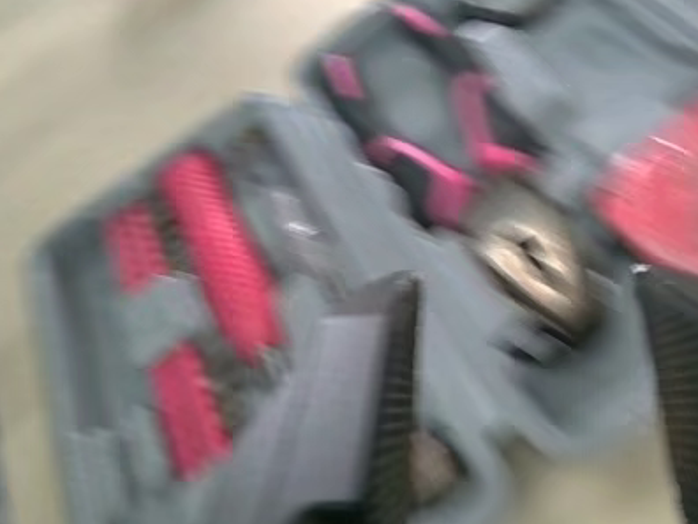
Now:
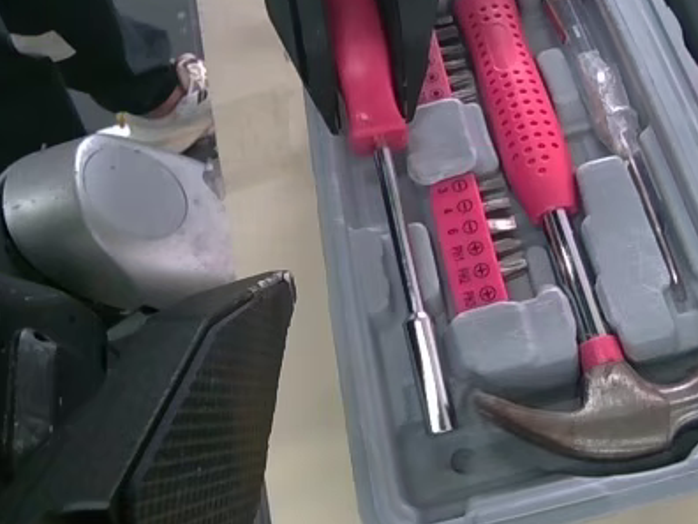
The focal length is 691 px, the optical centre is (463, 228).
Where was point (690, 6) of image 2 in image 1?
[353, 112]
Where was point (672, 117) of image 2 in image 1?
[349, 224]
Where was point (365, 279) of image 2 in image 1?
[102, 483]
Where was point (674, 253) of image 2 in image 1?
hidden
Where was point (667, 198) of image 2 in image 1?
hidden
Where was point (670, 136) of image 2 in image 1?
[345, 241]
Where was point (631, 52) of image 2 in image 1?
[303, 175]
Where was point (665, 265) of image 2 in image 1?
hidden
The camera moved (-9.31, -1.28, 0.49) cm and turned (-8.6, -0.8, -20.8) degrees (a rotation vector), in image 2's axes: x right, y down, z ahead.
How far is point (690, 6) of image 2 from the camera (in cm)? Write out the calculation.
Same point in image 1: (353, 112)
Lens distortion: small
Corrected for the turn = (353, 112) rotated by (8.6, 0.8, 20.8) degrees = (428, -27)
Disparity in x = 428 - 690 = -262 px
Pixels from centre = 428 - 463 = -35 px
Depth = (focal length * move right - pixels from centre * move ahead) / disparity = (691 * (-9.31) - (-35) * 0.49) / (-262) = (-6433.21 - (-17.15)) / (-262) = -6416.06 / (-262) = 24.5 cm
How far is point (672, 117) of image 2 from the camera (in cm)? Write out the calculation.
Same point in image 1: (349, 224)
Lens distortion: small
Corrected for the turn = (349, 224) rotated by (8.6, 0.8, 20.8) degrees = (385, 82)
Disparity in x = 385 - 672 = -287 px
Pixels from centre = 385 - 463 = -78 px
Depth = (focal length * move right - pixels from centre * move ahead) / disparity = (691 * (-9.31) - (-78) * 0.49) / (-287) = (-6433.21 - (-38.22)) / (-287) = -6394.99 / (-287) = 22.3 cm
